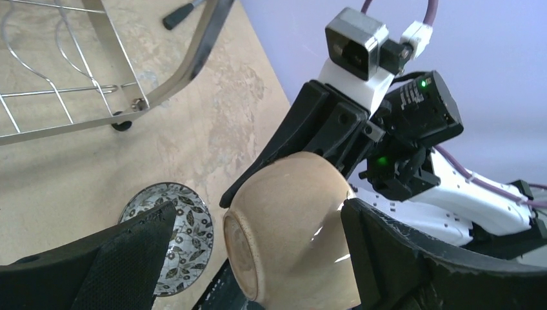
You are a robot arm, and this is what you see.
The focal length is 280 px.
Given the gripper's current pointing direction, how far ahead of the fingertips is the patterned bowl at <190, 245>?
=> That'd be 6.8 centimeters.
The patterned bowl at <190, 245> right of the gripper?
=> No.
